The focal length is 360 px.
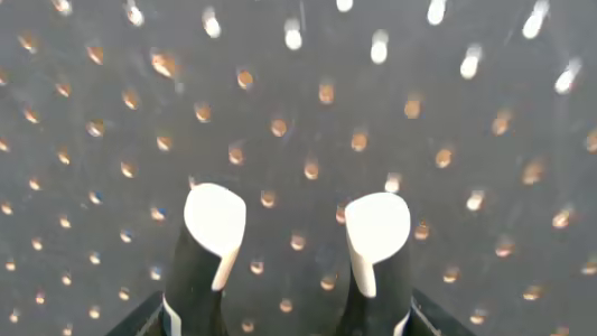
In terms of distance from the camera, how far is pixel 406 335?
78 mm

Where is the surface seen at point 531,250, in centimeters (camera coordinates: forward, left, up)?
(11.8, -7.3, -2.6)

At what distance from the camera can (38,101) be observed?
0.126 meters

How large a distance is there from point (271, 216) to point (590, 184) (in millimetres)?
97

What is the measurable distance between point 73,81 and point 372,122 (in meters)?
0.103

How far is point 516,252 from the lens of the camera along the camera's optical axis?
119 mm

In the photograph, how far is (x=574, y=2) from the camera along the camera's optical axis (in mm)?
101

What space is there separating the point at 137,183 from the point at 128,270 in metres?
0.038

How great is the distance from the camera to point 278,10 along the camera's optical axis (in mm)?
109

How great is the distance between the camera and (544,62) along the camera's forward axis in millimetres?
104

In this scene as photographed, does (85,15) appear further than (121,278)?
No

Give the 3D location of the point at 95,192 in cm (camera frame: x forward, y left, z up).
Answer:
(13.2, 7.7, -0.9)

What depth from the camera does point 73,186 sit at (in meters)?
0.133

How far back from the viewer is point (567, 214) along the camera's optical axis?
11.4 cm

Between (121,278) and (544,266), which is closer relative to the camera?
(544,266)

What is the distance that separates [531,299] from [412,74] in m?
0.084

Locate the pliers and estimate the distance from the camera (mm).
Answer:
(213, 227), 69 mm

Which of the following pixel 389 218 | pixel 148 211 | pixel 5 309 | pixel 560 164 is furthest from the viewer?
pixel 5 309
